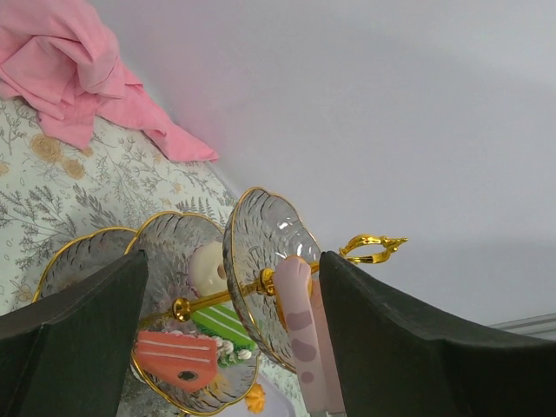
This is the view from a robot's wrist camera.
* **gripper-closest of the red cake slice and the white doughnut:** The red cake slice.
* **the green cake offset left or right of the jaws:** Left: 11 millimetres.
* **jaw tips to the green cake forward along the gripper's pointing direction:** 75 millimetres.
